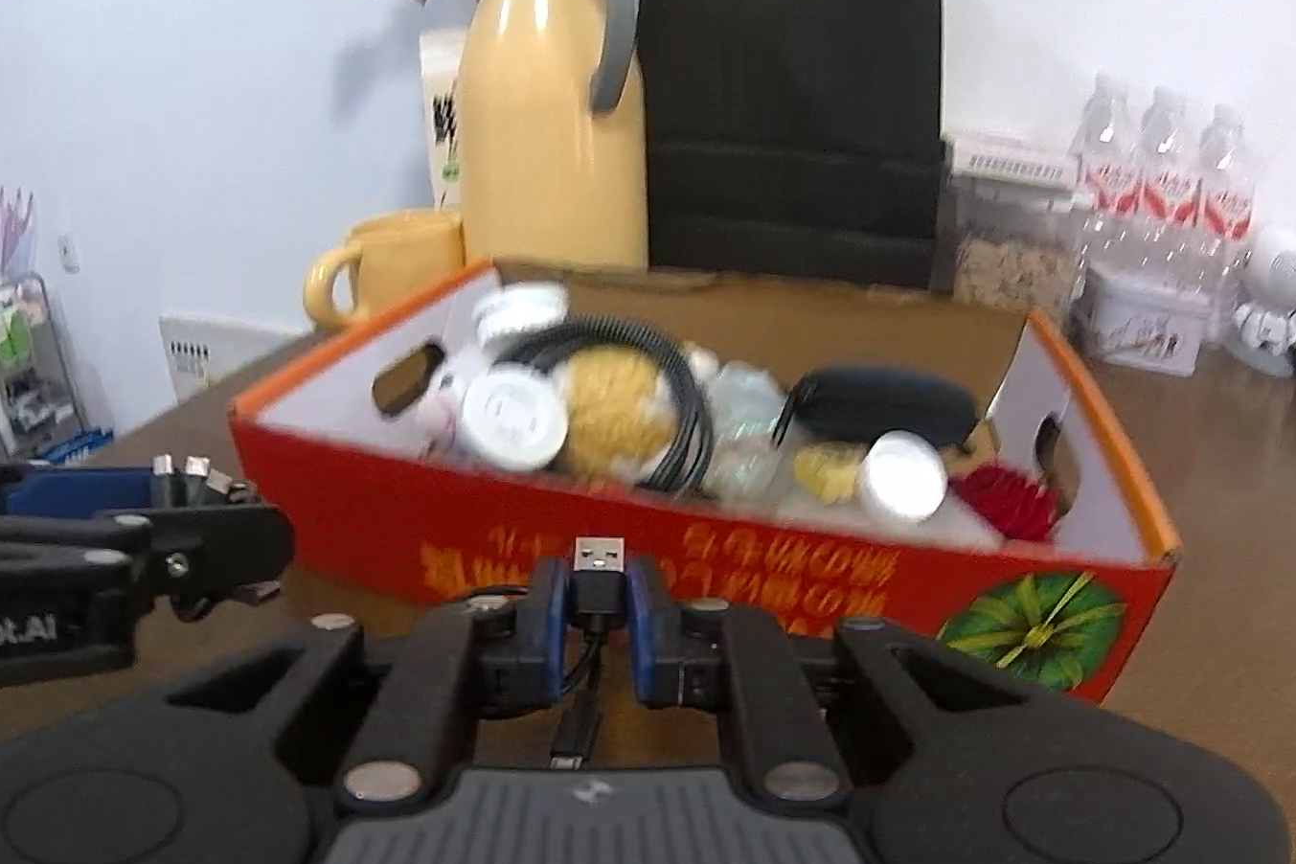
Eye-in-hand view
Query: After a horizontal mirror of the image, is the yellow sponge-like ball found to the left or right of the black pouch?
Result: right
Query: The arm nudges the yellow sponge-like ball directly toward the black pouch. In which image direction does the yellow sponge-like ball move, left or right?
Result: right
